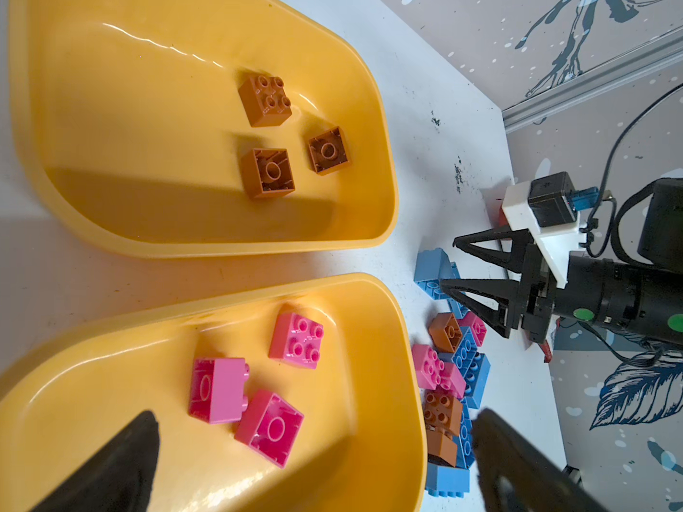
- In a NumPy image array indexed as img[row, col] with row 0 at the top, is the row index of the small brown lego at (266, 102) smaller than that of the studded pink cube at (295, 340)?
1. yes
2. no
- 1.
- If this photo were rotated 180 degrees, which would then sit nearer the bottom edge, the pink lego at (270, 424) or the studded pink cube at (295, 340)?
1. the studded pink cube
2. the pink lego
- 1.
